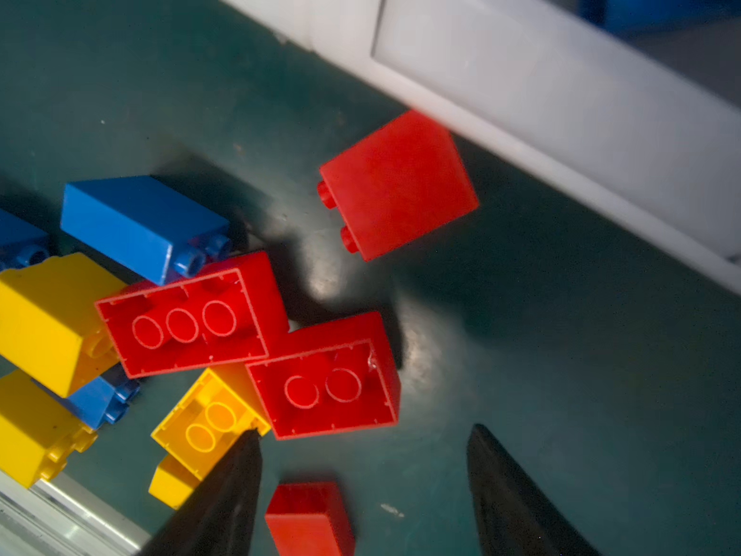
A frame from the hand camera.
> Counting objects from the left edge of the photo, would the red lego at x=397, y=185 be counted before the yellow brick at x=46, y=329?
No.
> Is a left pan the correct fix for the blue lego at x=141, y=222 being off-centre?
Yes.
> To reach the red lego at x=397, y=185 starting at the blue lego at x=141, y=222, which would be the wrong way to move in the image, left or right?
Left.
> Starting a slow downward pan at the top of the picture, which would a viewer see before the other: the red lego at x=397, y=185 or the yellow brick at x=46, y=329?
The red lego.
